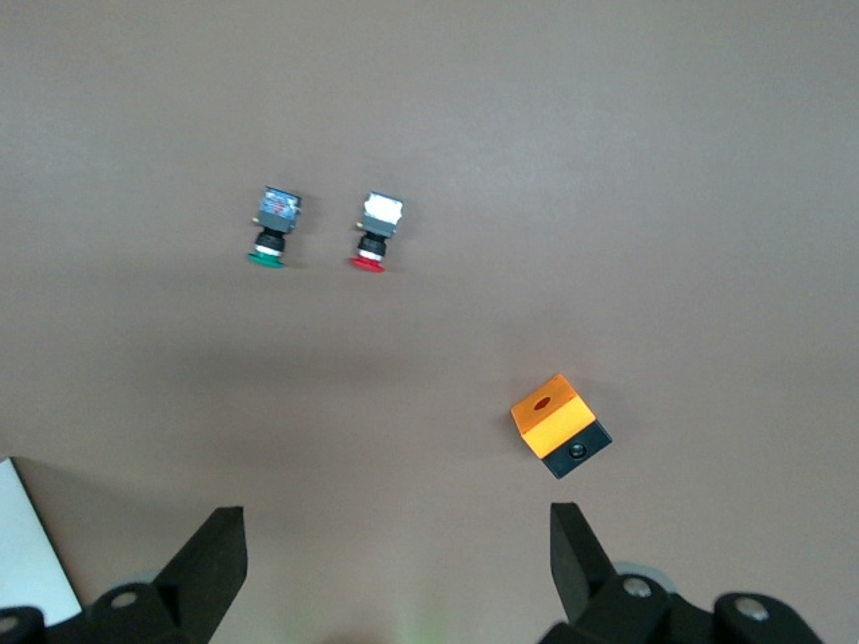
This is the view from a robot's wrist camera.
[request] Find the left/right offset of the orange block relative to the tips of the gripper.
[reply] The horizontal offset in the image from the tool tip to the orange block is 0.137m right.
[request] How much more must the gripper move forward for its fingers to be level with the orange block?
[reply] The approach-axis offset between the TCP and the orange block is 0.355m.
